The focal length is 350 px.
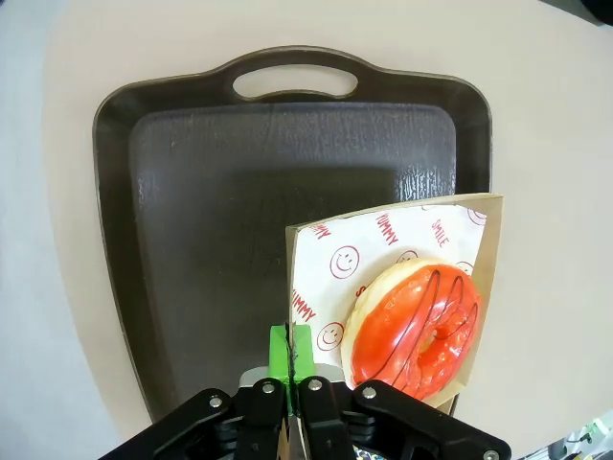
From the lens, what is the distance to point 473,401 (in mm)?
326

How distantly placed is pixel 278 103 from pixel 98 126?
0.128 m

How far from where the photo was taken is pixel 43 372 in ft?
0.903

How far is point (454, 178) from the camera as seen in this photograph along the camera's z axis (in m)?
0.259

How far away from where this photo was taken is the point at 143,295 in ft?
0.848

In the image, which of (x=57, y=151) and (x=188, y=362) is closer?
(x=57, y=151)

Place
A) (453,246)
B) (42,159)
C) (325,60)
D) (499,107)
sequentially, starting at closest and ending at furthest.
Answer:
(453,246)
(325,60)
(42,159)
(499,107)

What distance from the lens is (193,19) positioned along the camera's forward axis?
0.705 feet

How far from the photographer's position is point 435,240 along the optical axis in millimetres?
173

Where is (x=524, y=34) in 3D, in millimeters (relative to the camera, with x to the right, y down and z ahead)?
(208, -187, 235)

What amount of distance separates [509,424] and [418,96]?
16.15 inches

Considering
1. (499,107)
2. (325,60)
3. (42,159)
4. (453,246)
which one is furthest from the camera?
(499,107)

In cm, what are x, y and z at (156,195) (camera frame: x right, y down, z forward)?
(-10.7, -3.0, 24.2)

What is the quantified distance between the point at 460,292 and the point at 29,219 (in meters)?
0.330

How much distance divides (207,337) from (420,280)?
0.615ft

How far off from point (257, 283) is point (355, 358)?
0.122 m

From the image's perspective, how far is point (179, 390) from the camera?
286 mm

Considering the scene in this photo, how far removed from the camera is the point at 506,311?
0.983 feet

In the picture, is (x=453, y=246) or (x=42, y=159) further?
(x=42, y=159)

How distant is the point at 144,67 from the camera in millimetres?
220

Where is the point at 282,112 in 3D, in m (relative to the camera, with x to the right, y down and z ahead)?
(-0.013, -0.089, 0.237)

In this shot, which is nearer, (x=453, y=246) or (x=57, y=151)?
(x=453, y=246)

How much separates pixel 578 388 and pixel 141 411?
57.3 centimetres
